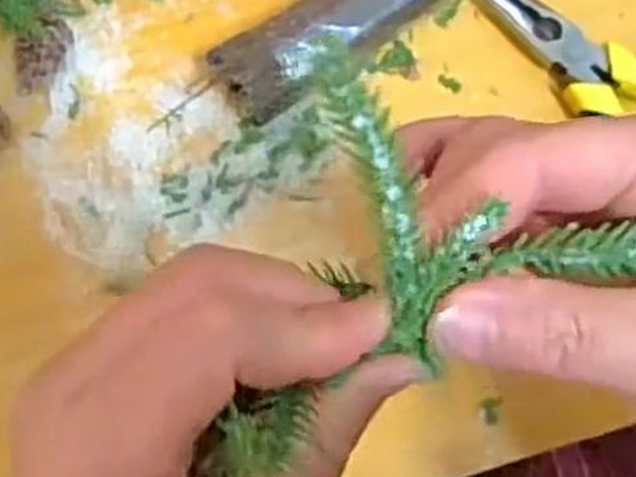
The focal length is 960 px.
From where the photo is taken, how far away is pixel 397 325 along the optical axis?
19.6cm

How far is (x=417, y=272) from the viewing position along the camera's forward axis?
19.8cm

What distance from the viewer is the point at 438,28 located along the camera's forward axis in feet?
1.388

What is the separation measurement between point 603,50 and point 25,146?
24.8cm

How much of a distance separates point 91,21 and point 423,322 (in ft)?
0.889

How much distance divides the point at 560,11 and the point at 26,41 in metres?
0.232

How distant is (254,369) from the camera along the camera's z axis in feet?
0.580

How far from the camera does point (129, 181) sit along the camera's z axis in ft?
1.308

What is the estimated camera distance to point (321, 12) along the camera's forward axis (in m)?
0.391

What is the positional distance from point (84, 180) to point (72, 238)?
0.082 feet

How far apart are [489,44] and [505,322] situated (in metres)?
0.254

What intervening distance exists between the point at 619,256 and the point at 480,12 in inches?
9.70

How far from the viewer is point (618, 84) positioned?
1.350ft

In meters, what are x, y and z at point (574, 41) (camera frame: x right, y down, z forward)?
(0.107, -0.084, 0.410)

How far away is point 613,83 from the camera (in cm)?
41.1

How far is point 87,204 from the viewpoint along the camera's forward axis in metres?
0.394

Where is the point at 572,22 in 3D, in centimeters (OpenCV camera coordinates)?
(11.0, -9.5, 42.5)

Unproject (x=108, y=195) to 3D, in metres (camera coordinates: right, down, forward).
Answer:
(-0.089, -0.018, 0.396)
